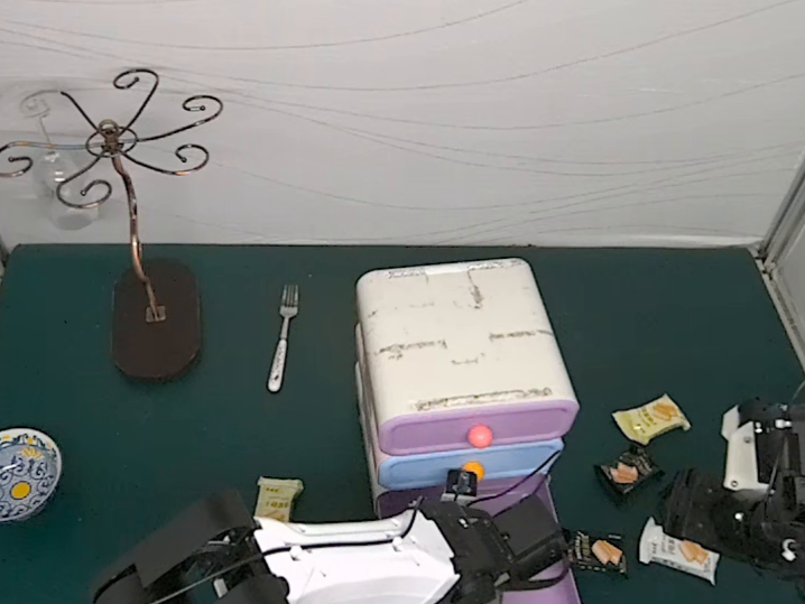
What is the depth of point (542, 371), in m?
0.834
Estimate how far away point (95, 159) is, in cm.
88.3
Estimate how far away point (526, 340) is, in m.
0.843
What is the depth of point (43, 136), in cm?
95.1
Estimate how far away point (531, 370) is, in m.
0.836
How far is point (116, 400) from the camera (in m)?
1.081
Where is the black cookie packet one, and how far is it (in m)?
(617, 481), 0.980 m
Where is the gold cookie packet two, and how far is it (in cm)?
(644, 424), 102.9 cm
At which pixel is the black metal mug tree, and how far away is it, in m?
(155, 314), 1.132 m
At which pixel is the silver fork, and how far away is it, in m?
(288, 304), 1.171 m
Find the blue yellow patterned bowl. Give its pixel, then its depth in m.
(8, 474), 0.976 m
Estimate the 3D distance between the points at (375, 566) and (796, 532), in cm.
30.0
